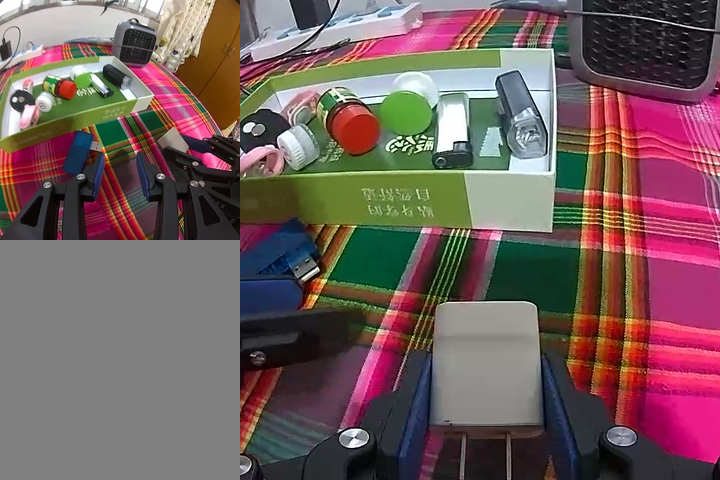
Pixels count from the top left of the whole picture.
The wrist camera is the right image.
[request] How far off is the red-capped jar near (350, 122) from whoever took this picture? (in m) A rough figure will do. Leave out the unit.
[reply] 0.22
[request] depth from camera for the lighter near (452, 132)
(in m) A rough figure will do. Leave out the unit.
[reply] 0.23
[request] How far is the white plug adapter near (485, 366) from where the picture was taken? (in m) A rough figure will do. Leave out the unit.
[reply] 0.11
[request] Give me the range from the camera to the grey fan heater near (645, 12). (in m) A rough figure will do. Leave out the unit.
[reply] 0.22
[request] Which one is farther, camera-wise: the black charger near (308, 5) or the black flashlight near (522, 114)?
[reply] black charger
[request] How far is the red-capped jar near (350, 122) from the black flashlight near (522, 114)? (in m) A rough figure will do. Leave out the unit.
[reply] 0.10
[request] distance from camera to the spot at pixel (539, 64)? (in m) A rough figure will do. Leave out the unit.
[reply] 0.26
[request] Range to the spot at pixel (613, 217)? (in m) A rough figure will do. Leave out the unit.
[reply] 0.18
